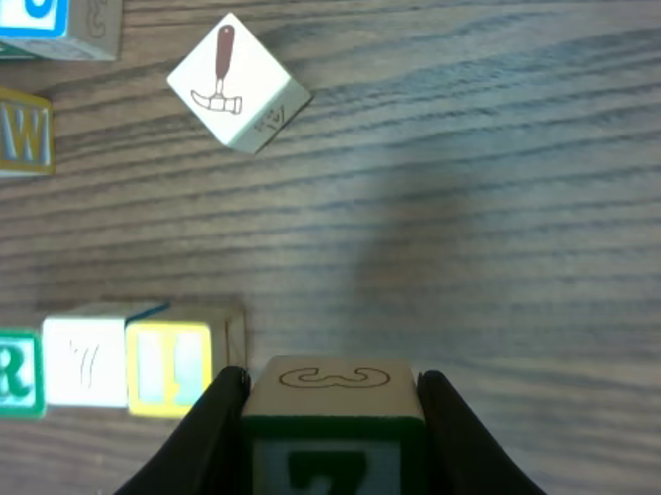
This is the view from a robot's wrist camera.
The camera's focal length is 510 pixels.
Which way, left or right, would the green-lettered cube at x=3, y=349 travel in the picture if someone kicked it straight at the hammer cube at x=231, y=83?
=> right
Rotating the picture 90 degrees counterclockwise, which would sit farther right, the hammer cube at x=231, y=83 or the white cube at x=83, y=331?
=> the white cube
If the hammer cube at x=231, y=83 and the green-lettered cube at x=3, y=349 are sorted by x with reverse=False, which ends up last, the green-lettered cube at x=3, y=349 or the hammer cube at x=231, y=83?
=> the hammer cube
